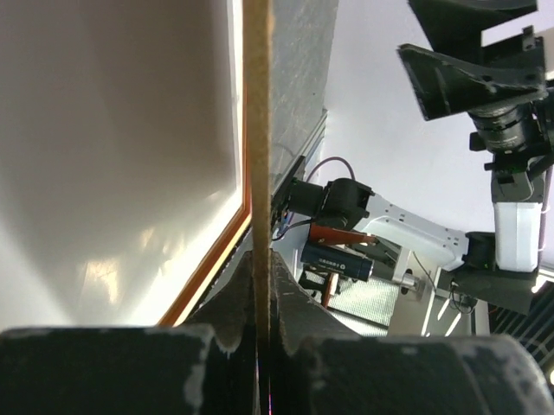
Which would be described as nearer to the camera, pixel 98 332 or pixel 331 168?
pixel 98 332

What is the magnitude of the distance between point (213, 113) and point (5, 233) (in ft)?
0.702

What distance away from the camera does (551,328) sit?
344.7cm

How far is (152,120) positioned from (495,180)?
1.377 ft

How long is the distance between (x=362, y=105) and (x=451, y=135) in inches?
8.32

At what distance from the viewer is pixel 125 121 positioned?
0.239 meters

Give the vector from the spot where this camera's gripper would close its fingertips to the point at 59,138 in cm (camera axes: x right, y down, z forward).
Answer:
(-11.0, -5.5, 4.6)

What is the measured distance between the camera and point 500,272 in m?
0.628

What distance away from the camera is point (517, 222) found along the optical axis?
20.96 inches

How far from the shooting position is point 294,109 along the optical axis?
62.8cm

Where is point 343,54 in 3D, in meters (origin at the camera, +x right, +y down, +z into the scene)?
(0.145, -0.336, 0.824)

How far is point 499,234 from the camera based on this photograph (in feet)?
1.857

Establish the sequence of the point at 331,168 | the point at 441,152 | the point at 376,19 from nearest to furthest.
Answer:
the point at 376,19 → the point at 441,152 → the point at 331,168

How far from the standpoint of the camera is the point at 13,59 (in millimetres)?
160

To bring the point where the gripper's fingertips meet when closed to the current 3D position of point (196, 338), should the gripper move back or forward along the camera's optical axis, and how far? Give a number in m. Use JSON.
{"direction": "back", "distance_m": 0.116}

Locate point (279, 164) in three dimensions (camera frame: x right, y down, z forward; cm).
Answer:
(0.3, -7.1, 62.7)

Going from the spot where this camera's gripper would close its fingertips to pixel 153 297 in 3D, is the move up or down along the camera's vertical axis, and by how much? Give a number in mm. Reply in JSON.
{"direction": "down", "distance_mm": 63}

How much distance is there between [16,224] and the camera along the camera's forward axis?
18.3 centimetres

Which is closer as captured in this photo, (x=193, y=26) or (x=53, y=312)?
(x=53, y=312)

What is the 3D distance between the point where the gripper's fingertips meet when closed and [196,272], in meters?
0.275

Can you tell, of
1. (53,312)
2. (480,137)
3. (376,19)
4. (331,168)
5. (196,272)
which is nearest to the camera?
(53,312)

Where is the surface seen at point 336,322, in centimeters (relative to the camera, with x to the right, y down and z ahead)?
(1.3, 2.5, 8.0)

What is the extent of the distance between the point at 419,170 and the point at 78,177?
34.09 inches

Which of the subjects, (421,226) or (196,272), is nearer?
(196,272)

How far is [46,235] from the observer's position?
20.3 centimetres

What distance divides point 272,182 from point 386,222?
21.1 centimetres

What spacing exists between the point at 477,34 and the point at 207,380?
18.60 inches
